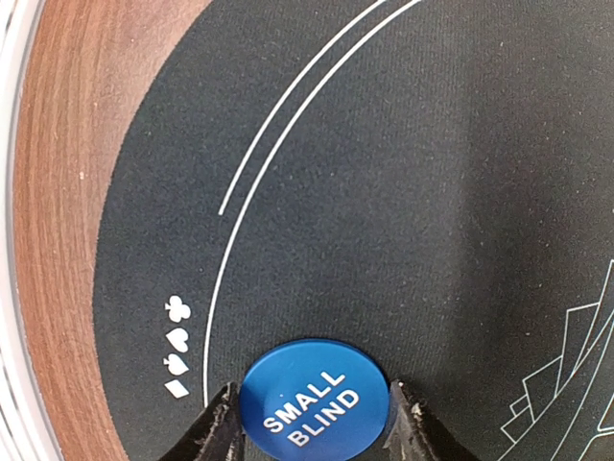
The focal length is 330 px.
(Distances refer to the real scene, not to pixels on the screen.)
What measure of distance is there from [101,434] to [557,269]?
20.6 centimetres

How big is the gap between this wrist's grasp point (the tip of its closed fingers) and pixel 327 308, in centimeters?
3.1

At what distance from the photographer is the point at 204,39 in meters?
0.092

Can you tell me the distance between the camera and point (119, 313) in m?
0.103

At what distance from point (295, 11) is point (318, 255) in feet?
0.256

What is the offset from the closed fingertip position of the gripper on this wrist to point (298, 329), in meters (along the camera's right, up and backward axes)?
(-0.006, 0.024, -0.004)

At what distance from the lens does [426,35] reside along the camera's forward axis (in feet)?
0.278

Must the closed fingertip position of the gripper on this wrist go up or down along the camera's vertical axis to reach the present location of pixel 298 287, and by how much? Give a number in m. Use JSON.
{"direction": "up", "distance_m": 0.037}

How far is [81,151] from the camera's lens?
0.103 metres

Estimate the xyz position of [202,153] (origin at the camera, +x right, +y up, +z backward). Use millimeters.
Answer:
(-34, 23, -95)

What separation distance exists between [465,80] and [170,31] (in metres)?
0.102

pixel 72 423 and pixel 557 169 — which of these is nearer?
pixel 557 169

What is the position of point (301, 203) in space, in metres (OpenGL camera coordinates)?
(-0.003, 0.007, -0.093)

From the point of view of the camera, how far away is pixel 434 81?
0.086 meters

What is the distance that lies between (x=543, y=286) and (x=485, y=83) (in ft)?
0.220

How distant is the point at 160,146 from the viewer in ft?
0.317

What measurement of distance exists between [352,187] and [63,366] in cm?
15.1

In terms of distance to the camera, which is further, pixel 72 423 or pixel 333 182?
pixel 72 423

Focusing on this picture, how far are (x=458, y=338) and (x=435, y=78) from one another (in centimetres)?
8.0

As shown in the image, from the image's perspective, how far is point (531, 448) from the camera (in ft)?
0.295

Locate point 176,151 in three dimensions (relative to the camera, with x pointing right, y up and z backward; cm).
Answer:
(-4.3, 2.5, -9.6)

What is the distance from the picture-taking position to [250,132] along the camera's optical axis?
0.305 ft

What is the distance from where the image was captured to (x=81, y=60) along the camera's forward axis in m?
0.101

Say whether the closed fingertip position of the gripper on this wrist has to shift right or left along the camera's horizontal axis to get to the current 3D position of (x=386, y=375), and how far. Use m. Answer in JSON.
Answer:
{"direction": "right", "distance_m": 0.022}
